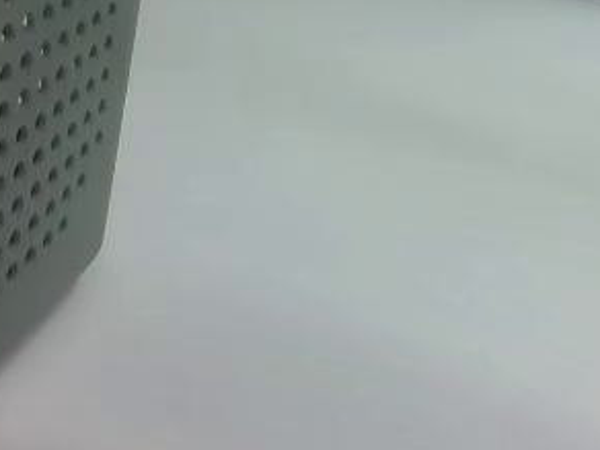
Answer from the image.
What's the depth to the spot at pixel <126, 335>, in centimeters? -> 38.6 cm or so.
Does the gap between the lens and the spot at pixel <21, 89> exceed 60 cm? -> no
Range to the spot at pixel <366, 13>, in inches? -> Approximately 27.9 in.
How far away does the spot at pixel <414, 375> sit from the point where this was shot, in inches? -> Approximately 15.5 in.
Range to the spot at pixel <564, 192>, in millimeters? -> Somewhere near 532 mm.
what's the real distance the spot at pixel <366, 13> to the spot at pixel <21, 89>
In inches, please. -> Straight line: 16.6 in.
